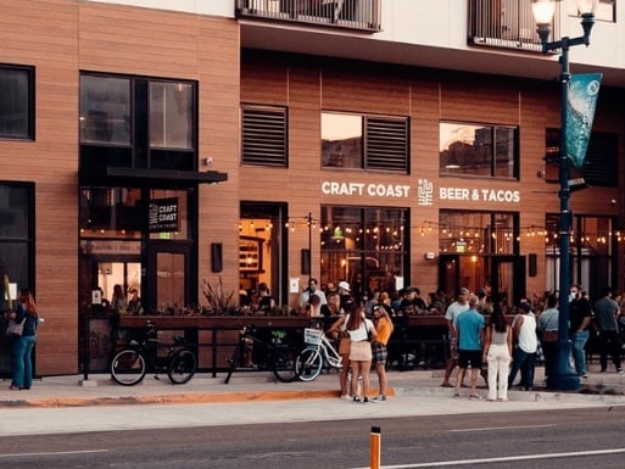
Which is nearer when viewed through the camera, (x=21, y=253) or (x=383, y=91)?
(x=21, y=253)

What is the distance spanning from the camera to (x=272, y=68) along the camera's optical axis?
109 ft

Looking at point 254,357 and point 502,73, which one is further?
point 502,73

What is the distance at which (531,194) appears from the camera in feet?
124

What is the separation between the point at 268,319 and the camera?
27204 mm

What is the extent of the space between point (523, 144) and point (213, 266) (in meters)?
11.3

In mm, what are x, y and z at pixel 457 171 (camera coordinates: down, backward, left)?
(-1586, -36371, -3627)

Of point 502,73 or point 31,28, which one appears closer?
point 31,28

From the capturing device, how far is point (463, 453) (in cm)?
1660

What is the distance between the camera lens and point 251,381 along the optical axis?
27.1 m

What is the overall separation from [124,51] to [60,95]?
166cm

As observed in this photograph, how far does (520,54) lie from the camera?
3411 cm

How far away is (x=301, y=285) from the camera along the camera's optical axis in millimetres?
33236

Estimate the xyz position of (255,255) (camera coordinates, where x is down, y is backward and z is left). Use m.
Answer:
(0.48, -33.00, 1.31)

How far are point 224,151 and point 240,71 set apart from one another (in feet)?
10.7

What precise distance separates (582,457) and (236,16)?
16.0 m

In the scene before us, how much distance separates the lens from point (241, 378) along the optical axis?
27.8 metres

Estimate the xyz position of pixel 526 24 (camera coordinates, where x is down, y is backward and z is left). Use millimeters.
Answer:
(-4978, -34632, -5086)

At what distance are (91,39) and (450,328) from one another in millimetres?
8949

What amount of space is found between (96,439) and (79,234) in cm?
1046

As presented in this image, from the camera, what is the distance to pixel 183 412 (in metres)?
22.5
